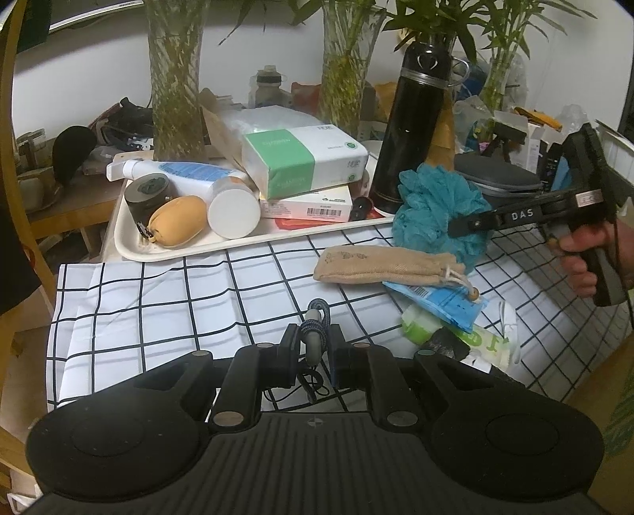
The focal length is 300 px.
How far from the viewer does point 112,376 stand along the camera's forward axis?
0.173 metres

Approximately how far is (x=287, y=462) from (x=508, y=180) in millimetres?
505

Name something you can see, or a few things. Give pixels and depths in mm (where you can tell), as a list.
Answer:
- teal mesh bath loofah [432, 210]
- green-and-white packet [489, 345]: 216 mm
- blue packet [436, 303]: 220 mm
- green-and-white tissue pack [301, 159]: 302 mm
- white tray [178, 254]: 267 mm
- tan burlap drawstring pouch [380, 266]: 229 mm

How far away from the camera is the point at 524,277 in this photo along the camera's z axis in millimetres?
329

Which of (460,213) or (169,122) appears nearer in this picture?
(460,213)

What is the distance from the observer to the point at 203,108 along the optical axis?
0.360 meters

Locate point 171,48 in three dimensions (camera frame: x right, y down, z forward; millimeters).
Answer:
(-187, -282, 272)

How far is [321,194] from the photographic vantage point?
34.4cm

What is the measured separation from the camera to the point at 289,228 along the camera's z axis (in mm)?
337

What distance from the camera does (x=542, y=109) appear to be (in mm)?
938

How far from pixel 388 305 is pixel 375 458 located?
0.761ft

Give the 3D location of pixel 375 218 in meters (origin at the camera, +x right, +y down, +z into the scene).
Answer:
(0.079, -0.059, 0.373)

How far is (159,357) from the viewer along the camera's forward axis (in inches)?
7.70

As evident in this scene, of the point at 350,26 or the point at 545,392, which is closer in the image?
the point at 545,392

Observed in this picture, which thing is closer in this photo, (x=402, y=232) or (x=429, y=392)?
(x=429, y=392)

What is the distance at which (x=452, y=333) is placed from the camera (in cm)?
19.7

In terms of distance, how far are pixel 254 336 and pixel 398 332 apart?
12.5 centimetres

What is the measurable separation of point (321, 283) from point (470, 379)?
0.696 feet
